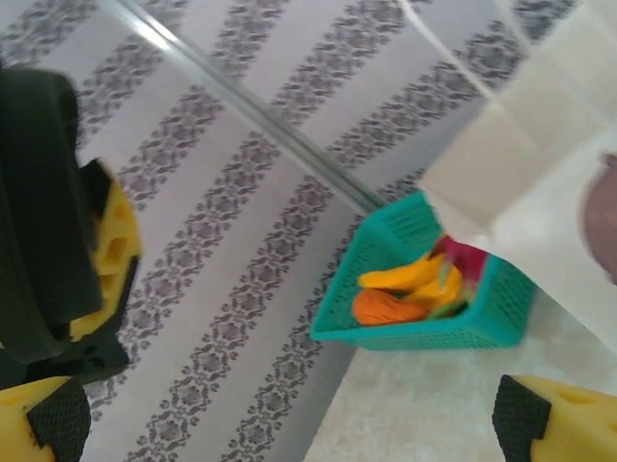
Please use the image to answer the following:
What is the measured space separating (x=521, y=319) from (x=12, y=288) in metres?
0.52

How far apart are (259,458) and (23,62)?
753 mm

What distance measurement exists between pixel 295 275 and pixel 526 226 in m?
0.63

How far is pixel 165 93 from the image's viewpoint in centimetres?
77.0

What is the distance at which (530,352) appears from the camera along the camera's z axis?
483 mm

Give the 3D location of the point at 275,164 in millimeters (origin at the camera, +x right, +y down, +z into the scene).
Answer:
(-65, -127, 841)

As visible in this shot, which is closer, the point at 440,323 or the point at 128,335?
the point at 440,323

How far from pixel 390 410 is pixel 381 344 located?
0.09 meters

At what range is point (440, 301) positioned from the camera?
0.60m

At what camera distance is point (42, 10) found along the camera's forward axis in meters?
0.70

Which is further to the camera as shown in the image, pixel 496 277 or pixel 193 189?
pixel 193 189

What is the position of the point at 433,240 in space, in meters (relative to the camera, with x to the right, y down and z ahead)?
(0.211, 0.016, 0.754)

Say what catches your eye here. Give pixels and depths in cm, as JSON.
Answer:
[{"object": "round black lid", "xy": [1, 186], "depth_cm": 8.4}]

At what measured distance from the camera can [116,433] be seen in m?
0.64

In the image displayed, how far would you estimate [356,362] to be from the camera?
753 mm

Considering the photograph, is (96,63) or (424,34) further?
(96,63)

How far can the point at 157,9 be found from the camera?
740mm

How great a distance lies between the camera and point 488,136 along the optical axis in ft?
0.97
